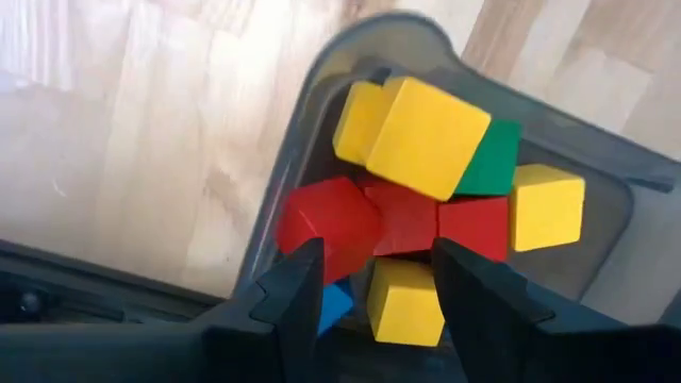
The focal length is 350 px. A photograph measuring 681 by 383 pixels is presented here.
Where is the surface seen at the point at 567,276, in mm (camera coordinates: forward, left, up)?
(200, -131, -47)

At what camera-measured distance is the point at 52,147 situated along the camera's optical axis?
0.514 feet

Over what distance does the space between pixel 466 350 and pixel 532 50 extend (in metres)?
0.145

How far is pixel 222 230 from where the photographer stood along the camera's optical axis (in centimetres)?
17.5

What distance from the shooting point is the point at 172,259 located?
0.177 m

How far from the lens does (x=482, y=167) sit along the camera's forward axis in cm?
13.6

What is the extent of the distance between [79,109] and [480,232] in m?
0.183

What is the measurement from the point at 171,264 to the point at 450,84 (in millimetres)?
166

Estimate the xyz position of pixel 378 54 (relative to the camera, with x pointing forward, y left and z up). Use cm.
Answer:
(15.6, -1.6, 6.3)

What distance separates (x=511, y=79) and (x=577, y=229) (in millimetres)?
75

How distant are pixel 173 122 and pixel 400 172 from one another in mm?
110

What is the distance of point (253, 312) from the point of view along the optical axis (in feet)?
0.202

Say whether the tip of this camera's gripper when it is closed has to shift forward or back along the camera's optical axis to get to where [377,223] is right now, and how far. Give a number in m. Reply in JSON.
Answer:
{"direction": "forward", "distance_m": 0.020}

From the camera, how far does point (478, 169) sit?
13.6cm

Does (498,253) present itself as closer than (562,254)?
Yes

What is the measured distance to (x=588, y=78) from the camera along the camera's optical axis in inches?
6.58

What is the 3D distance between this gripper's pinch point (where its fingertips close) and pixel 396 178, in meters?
0.026

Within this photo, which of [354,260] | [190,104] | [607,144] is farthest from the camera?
[607,144]

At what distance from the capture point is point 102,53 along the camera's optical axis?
0.483 ft

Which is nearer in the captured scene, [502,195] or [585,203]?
[502,195]

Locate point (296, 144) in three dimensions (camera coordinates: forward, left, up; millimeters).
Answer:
(164, 22, 24)

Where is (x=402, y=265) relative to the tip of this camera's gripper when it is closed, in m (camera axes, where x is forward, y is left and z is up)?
(0.061, -0.019, -0.016)

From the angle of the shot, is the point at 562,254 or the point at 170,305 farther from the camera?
the point at 562,254

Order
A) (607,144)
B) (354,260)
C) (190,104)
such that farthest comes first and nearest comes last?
1. (607,144)
2. (190,104)
3. (354,260)

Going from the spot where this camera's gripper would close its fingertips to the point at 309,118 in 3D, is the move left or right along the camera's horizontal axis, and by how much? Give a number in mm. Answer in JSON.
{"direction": "left", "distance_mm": 26}

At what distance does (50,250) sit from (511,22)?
0.249 metres

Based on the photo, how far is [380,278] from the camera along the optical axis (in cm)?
16.5
